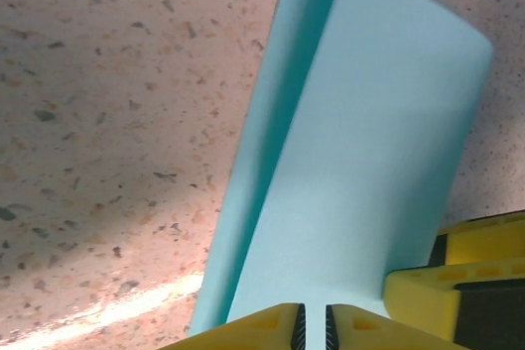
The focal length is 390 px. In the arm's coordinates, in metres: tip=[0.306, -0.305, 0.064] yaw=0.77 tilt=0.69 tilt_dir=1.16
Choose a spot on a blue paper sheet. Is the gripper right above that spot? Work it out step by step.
Blue paper sheet: pixel (351, 214)
Spot straight below the gripper: (224, 251)
Offset right in the image ≈ 0.044 m
Offset up in the image ≈ 0.010 m
Image right, in the arm's axes = (cos(yaw), sin(yaw)) = (cos(0.77), sin(0.77)) = (0.718, 0.696)
Image up, in the arm's axes = (-sin(yaw), cos(yaw)) = (-0.696, 0.718)
Move = offset right · image right + offset up · image up = 0.044 · (0.718, 0.696) + 0.010 · (-0.696, 0.718) = (0.025, 0.038) m
Goal = tip + move = (0.306, -0.305) + (0.025, 0.038) = (0.331, -0.267) m
Length of the move = √(0.025² + 0.038²) = 0.045 m
Lined up (within 0.02 m)? 0.045 ≥ 0.02, so no
